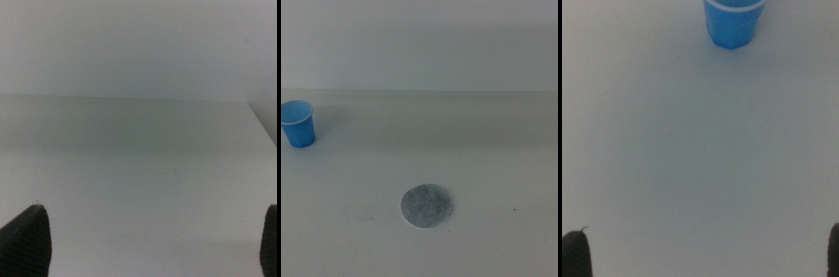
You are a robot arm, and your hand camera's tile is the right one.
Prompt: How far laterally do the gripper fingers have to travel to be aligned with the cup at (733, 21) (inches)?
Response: 1 inch to the right, approximately.

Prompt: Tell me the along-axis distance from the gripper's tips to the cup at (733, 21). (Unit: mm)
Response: That'd be 268 millimetres.

